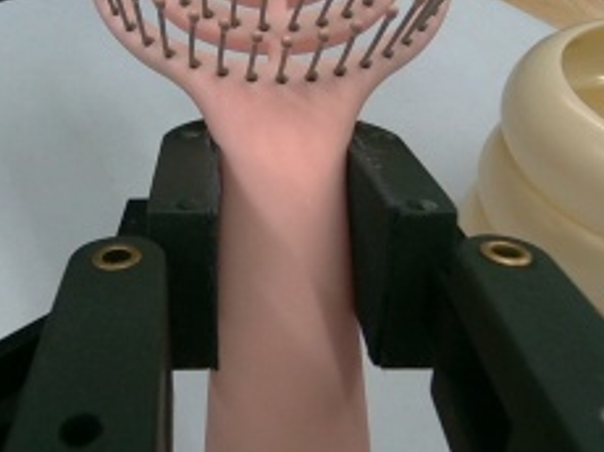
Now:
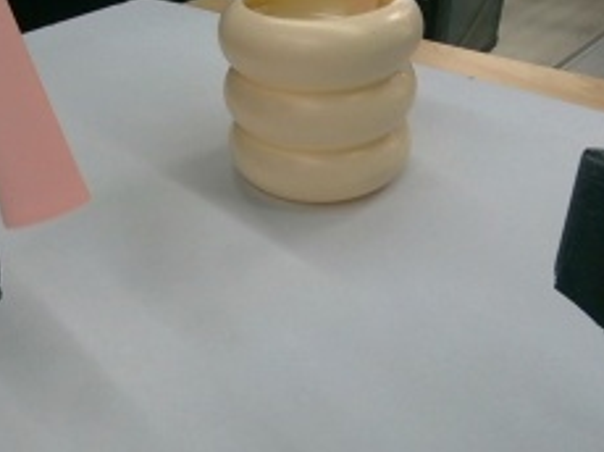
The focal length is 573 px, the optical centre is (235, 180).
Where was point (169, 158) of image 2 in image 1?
hidden
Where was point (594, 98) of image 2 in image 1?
out of view
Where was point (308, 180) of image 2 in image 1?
hidden
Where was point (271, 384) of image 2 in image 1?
out of view
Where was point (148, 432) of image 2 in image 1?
out of view
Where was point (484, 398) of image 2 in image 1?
out of view
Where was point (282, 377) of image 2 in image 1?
out of view
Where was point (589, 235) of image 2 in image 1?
on the gripper
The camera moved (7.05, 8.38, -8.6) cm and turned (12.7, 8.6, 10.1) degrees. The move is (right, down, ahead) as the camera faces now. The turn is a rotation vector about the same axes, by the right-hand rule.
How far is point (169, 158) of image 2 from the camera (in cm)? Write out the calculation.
Match in image 1: hidden, so can't triangulate
Depth by eye ≈ 35.9 cm
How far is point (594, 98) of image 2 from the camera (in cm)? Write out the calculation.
Match in image 1: out of view, so can't triangulate
Depth by eye ≈ 42.4 cm
